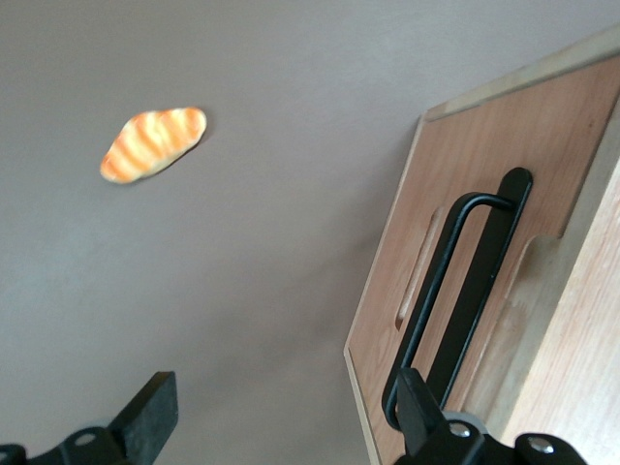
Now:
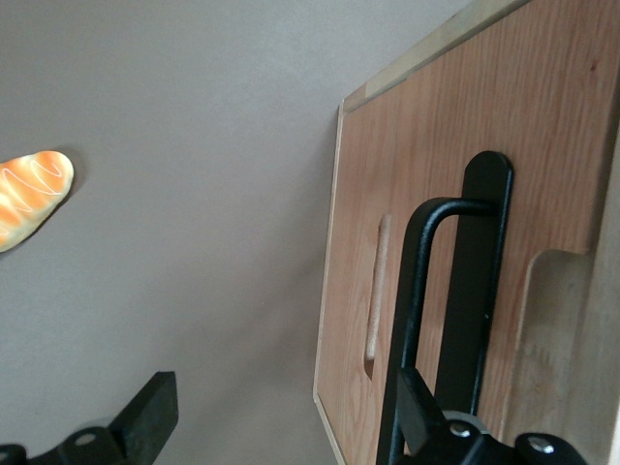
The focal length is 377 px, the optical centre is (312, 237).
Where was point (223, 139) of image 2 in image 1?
[321, 124]
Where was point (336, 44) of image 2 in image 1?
[431, 63]
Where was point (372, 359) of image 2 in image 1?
[402, 318]
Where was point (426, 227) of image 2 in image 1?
[464, 209]
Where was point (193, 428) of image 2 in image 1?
[244, 348]
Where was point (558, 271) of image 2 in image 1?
[541, 250]
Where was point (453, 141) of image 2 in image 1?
[500, 158]
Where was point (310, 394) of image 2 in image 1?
[342, 348]
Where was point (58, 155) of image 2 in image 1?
[199, 113]
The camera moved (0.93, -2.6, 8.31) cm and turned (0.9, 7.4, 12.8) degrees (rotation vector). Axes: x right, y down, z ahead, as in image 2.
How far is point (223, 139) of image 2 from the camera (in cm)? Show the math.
Same point in image 1: (321, 124)
Lens distortion: small
With the camera's turn undone = (321, 124) rotated by (-0.9, -7.4, -12.8) degrees = (248, 136)
Disparity in x = 248 - 223 = 25 px
Pixels from centre = 248 - 312 = -64 px
Depth = (focal length * move right - pixels from centre * move ahead) / disparity = (377 * 0.93 - (-64) * 8.31) / 25 = (350.61 - (-531.84)) / 25 = 882.45 / 25 = 35.3 cm
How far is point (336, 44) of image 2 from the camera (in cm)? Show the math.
Same point in image 1: (431, 63)
Lens distortion: small
With the camera's turn undone = (431, 63) rotated by (-0.9, -7.4, -12.8) degrees = (340, 58)
Disparity in y = 58 - 44 = 14 px
Pixels from centre = 58 - 237 = -179 px
Depth = (focal length * move down - pixels from centre * move ahead) / disparity = (377 * (-2.6) - (-179) * 8.31) / 14 = (-980.2 - (-1487.49)) / 14 = 507.29 / 14 = 36.2 cm
